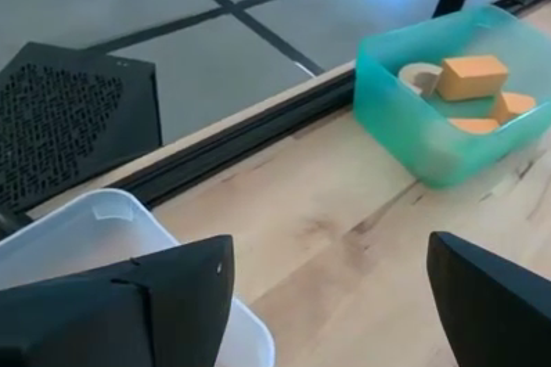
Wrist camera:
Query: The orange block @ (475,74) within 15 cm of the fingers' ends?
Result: no
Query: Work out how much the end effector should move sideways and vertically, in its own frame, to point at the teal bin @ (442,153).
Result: right 9.7 cm / down 3.8 cm
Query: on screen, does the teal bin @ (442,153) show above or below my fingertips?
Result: above
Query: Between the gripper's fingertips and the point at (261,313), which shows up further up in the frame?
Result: the gripper's fingertips
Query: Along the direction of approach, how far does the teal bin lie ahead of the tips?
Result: roughly 21.1 cm
